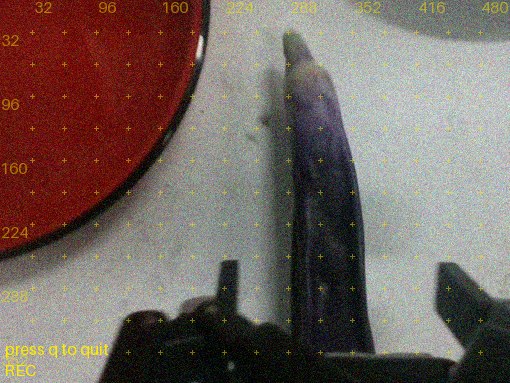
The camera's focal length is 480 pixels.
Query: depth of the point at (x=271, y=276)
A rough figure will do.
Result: approx. 10 inches
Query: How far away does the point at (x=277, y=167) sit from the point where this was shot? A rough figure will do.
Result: approx. 10 inches
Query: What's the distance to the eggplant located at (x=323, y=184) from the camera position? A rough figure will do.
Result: approx. 9 inches
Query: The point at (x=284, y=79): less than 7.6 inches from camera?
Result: no
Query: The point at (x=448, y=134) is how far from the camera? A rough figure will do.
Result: approx. 10 inches
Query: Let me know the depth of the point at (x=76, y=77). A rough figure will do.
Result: approx. 10 inches
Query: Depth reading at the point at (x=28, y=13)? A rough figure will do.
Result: approx. 10 inches
